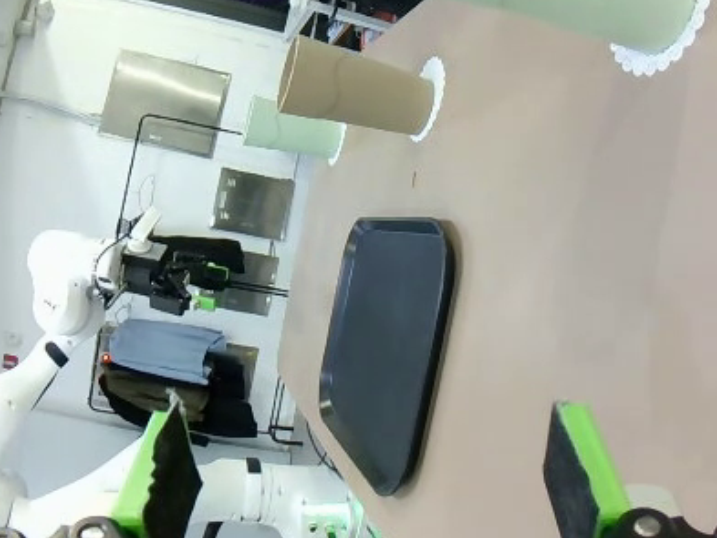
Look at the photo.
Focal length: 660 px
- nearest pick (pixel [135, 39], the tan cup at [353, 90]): tan cup at [353, 90]
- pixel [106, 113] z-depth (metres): 4.23
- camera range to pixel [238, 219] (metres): 4.40
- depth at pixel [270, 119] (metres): 1.14
